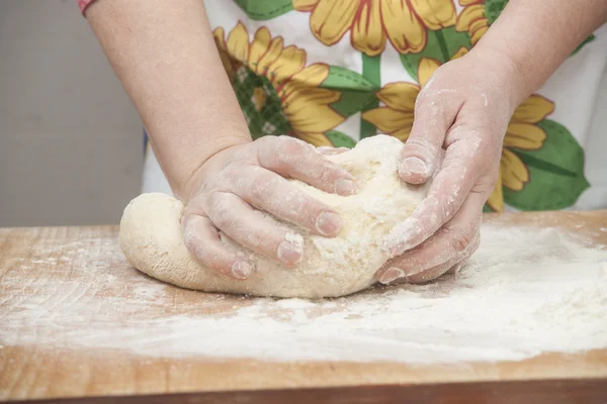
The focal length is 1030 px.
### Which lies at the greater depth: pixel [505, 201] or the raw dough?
Pixel [505, 201].

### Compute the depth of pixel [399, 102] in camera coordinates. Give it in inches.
39 in.

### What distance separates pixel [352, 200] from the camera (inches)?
31 in.

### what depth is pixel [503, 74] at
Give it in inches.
34 in.

